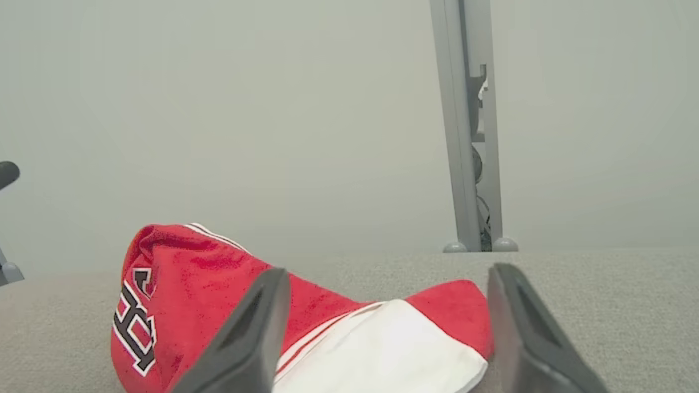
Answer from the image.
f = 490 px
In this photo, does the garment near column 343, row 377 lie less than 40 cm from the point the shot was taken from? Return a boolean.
true
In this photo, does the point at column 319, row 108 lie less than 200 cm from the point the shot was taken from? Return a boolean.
true
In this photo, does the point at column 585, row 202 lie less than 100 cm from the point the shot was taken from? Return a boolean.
true
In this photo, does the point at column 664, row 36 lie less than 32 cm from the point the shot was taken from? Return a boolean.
false
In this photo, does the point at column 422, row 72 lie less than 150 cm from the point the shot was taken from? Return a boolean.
true
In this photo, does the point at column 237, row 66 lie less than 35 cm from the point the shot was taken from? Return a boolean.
false
